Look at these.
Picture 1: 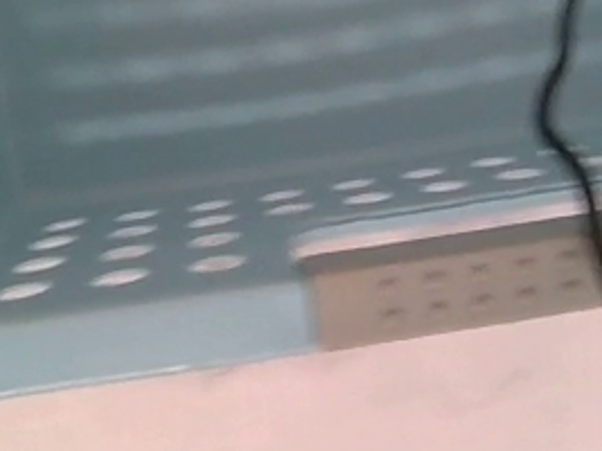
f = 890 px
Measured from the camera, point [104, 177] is 19.8 cm away.
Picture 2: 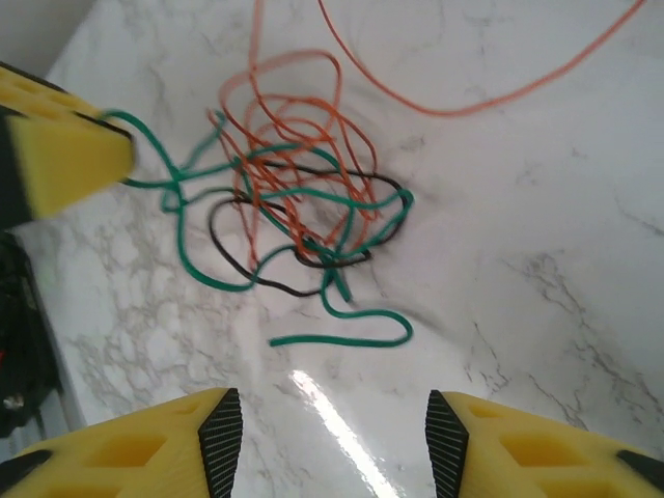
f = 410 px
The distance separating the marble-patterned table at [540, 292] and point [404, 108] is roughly 11.5 cm.
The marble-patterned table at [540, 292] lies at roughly 16.0 cm from the camera.
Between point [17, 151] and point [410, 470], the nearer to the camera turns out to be point [17, 151].
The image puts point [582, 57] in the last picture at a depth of 17.5 cm.
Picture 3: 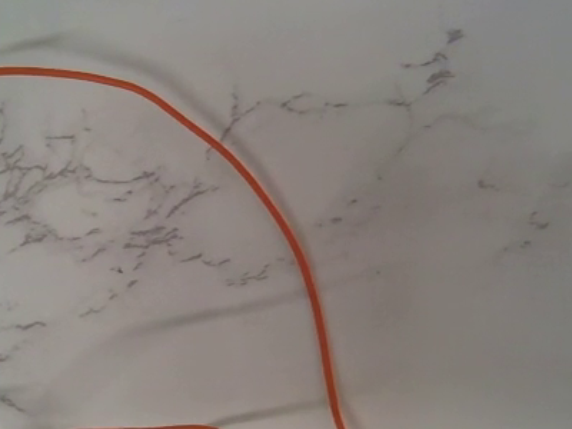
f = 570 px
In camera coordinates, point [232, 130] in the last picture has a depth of 14.2 cm.
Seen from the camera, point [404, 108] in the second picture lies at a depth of 21.5 cm.
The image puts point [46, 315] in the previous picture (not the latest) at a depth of 34.0 cm.
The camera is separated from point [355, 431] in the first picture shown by 21.7 cm.
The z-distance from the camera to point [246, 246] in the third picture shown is 13.8 cm.
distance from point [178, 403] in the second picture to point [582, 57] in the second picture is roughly 20.3 cm
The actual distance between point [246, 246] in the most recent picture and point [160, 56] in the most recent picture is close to 5.4 cm.
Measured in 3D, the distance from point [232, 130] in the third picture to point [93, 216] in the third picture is 4.2 cm.
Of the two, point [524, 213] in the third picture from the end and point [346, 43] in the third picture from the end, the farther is point [346, 43] in the third picture from the end.
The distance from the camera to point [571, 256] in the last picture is 12.9 cm.
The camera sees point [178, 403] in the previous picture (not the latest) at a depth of 8.2 cm.
